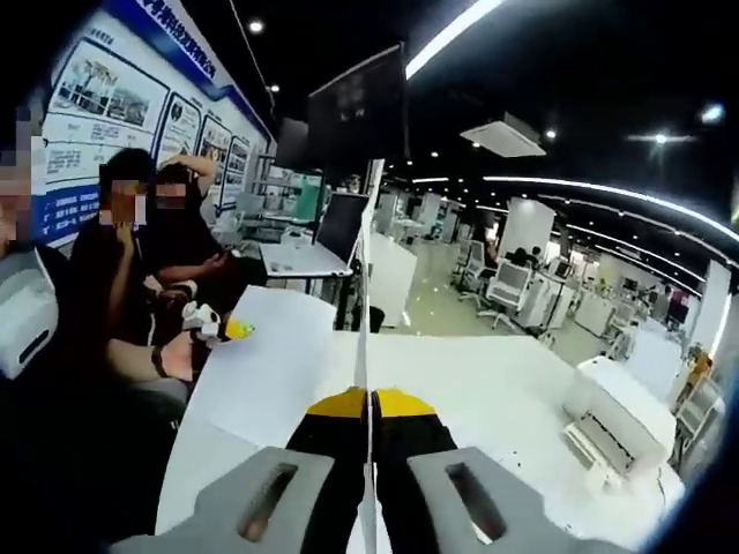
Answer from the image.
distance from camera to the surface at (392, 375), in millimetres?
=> 518 millimetres
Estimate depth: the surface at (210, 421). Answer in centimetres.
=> 23 centimetres
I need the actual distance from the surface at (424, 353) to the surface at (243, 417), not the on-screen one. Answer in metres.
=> 0.55 metres
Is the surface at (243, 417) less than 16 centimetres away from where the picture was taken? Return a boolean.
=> false
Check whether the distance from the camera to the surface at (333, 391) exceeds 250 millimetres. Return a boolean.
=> true
